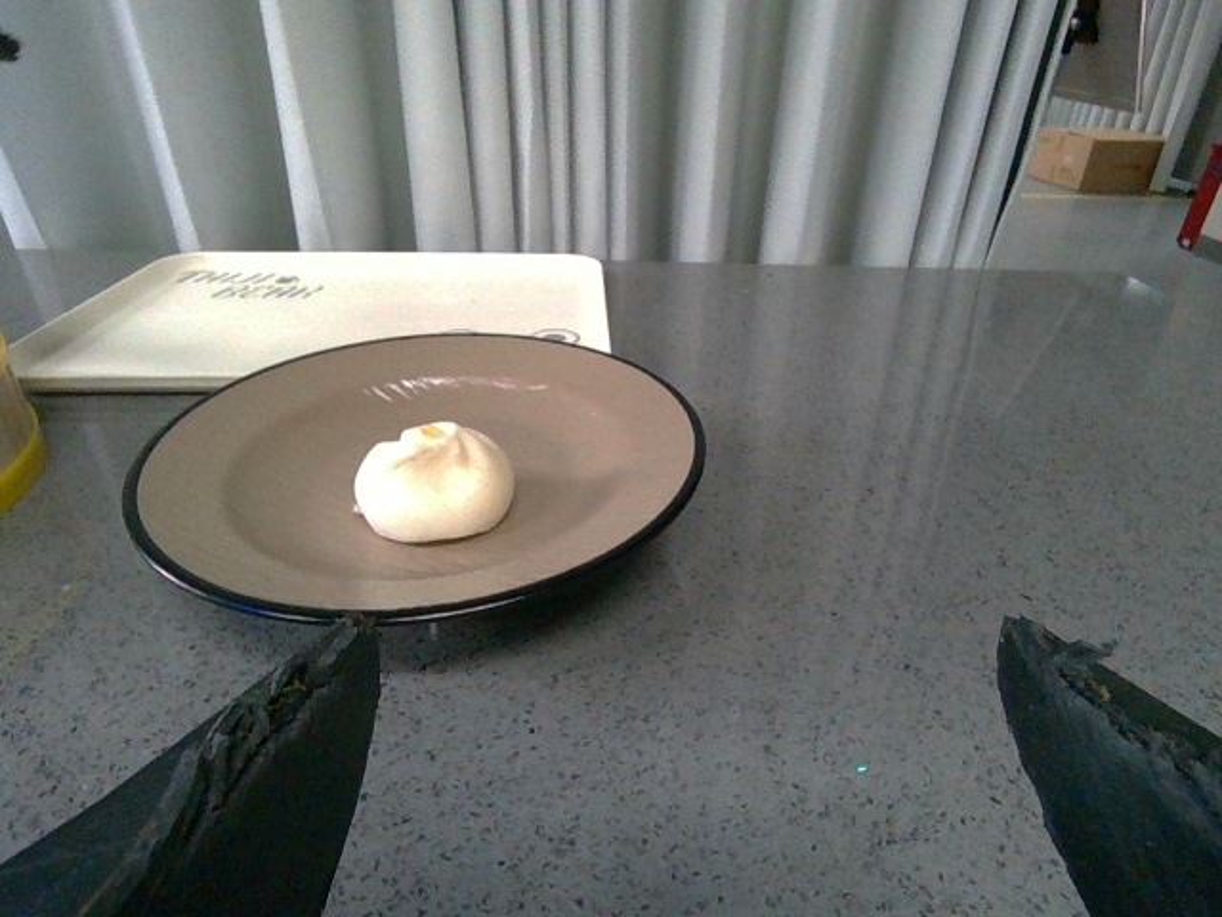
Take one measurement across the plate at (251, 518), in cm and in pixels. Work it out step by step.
True span ~ 20.9 cm
Edge pixels: (124, 520), (702, 440)
Apparent span = sqrt((702 - 124)**2 + (520 - 440)**2) = 584 px
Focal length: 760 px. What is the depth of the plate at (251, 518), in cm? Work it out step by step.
Distance = focal length * true span / apparent span = 760 * 20.9 / 584 = 27.2 cm
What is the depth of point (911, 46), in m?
0.648
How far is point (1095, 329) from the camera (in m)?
0.580
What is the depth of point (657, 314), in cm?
59.3
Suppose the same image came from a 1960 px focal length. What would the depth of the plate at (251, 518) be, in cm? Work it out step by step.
Distance = focal length * true span / apparent span = 1960 * 20.9 / 584 = 70.1 cm
